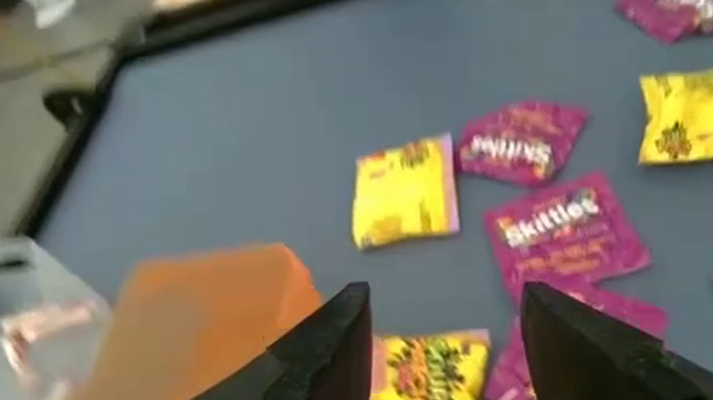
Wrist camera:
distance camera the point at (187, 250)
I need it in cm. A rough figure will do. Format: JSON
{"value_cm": 45}
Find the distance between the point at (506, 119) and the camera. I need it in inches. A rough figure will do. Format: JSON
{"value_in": 15}
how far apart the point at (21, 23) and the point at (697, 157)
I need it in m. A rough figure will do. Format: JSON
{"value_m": 4.59}
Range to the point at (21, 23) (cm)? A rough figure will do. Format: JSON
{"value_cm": 392}
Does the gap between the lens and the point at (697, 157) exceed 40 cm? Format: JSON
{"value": false}
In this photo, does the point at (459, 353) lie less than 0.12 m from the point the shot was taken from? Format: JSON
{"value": false}
